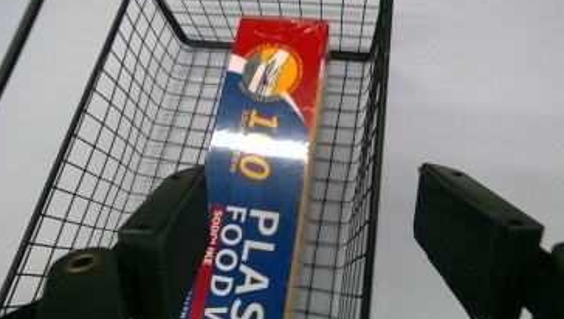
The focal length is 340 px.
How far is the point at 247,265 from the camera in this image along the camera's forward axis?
0.149m

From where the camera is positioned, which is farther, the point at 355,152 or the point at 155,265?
the point at 355,152

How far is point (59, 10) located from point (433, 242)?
1.160 feet

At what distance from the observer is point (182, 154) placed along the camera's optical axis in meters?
0.236

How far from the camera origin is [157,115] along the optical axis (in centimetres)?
24.9

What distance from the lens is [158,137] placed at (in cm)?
24.4

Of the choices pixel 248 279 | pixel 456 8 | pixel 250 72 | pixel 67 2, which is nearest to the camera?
pixel 248 279

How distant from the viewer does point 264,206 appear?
0.515 ft

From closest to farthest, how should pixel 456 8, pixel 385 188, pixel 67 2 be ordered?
pixel 385 188 < pixel 456 8 < pixel 67 2

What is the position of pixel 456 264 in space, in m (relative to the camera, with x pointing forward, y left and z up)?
(0.075, -0.039, -0.024)

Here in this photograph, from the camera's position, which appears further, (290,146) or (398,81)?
(398,81)

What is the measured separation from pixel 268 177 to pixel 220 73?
12.6 centimetres

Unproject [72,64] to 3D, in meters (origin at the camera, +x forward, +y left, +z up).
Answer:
(0.276, 0.172, 0.078)

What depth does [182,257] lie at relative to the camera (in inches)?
2.79

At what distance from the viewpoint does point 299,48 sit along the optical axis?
185mm

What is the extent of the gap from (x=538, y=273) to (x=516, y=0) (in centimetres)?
26.2

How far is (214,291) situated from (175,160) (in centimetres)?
11.5

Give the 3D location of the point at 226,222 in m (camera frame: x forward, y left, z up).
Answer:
(0.157, 0.025, -0.029)

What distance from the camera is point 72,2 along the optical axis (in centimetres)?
30.1

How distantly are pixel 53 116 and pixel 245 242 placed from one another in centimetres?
20.5

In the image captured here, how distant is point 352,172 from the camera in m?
0.217

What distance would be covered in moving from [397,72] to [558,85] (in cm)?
10.3

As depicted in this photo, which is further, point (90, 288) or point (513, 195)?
point (513, 195)
